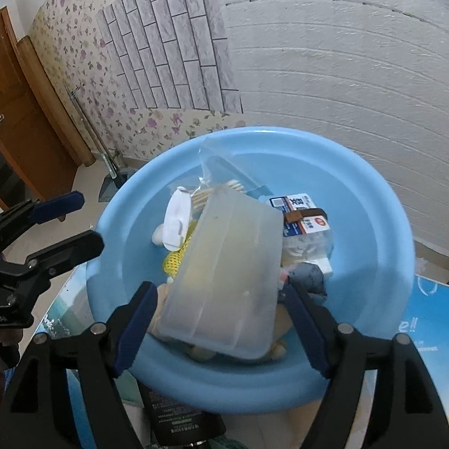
gripper aperture needed for the translucent plastic box at 221,303? Report lengths in millimeters. Leave out the unit.

58

How far is the small labelled pack at 308,238 to the translucent plastic box at 221,303? Report lengths in millimeters. Leave out the unit.

100

Please identify which of the small labelled pack and the translucent plastic box at 221,303 is nearest the camera.

translucent plastic box

